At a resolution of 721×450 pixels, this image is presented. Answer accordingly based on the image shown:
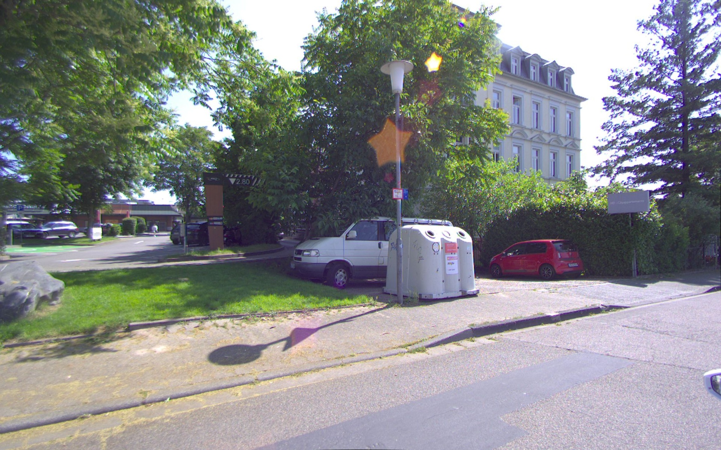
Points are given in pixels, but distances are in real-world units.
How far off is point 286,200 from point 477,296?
5.16 metres

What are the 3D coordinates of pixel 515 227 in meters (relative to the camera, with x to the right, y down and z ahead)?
(6.85, -0.01, 16.69)

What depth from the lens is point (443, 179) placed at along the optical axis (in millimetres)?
19043

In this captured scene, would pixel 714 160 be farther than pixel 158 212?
No

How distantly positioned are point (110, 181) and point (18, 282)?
2895cm

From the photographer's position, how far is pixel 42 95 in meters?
5.78

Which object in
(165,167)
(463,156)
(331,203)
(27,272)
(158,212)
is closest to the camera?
(27,272)

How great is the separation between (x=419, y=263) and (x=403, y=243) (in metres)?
0.61

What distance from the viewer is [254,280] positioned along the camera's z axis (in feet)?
24.8

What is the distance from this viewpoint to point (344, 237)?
9.30 meters

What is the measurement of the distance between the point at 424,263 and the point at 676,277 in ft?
33.5

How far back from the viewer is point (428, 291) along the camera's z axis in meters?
7.40

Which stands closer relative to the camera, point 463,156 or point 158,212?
point 463,156

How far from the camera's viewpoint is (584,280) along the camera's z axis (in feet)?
36.4

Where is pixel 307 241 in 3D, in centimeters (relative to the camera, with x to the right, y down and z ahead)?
(-138, 33, 913)

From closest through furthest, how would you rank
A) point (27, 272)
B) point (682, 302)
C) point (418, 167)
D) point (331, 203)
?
point (27, 272), point (682, 302), point (418, 167), point (331, 203)

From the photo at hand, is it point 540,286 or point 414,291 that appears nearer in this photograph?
point 414,291

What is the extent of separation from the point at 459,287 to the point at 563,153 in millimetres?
29102

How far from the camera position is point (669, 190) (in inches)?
834

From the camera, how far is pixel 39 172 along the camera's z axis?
1835 cm

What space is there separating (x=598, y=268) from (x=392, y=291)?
10.1m

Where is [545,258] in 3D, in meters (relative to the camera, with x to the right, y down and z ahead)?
(6.58, 1.08, 13.40)

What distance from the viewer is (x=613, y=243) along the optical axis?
44.1 feet
